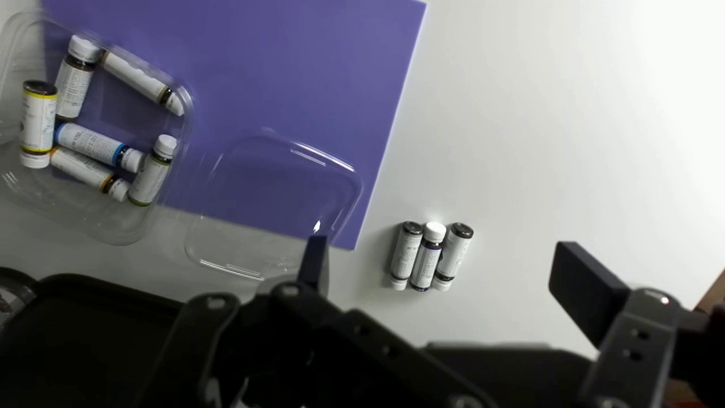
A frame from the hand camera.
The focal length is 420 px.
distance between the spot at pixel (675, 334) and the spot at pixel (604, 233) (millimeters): 404
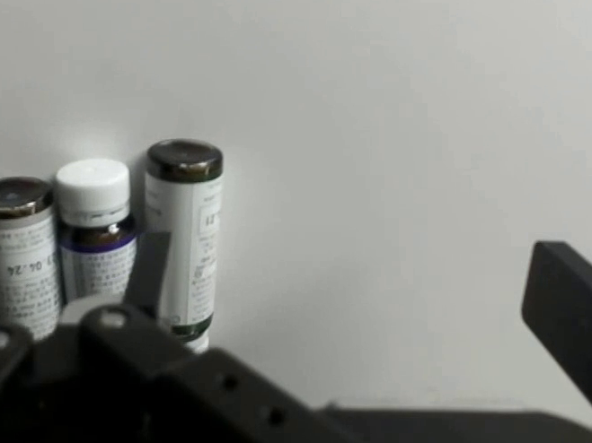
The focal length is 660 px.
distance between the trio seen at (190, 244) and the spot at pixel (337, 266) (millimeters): 68
